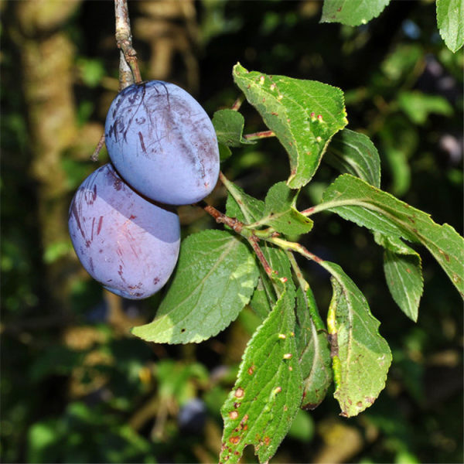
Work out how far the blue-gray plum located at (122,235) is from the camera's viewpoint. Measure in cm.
Approx. 25.7 cm
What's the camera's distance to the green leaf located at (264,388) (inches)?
Approx. 9.4 in
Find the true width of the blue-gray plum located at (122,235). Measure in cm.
Approx. 3.1 cm
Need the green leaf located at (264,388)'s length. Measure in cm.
Approx. 5.0 cm
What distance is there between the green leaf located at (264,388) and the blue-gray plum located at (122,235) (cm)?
Approx. 6.4 cm
